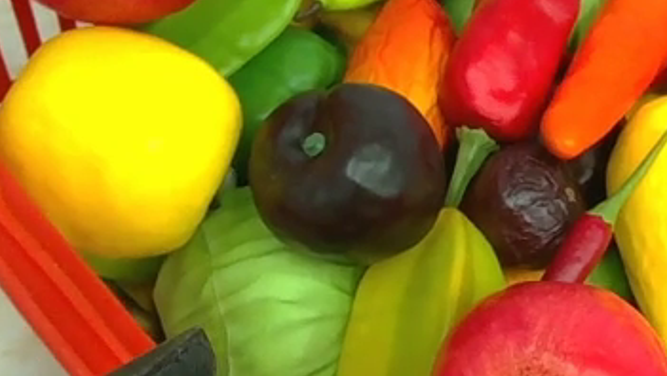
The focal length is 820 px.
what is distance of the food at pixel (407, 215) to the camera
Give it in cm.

about 26.9 cm

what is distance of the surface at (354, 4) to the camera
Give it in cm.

about 36.4 cm

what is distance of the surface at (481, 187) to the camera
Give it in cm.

about 30.9 cm

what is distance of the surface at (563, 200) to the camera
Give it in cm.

about 30.0 cm

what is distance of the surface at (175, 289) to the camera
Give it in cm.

about 30.5 cm

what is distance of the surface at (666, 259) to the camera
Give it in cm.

about 29.3 cm

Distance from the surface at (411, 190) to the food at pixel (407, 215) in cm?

about 0.9 cm

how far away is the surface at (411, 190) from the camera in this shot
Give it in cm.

about 26.4 cm

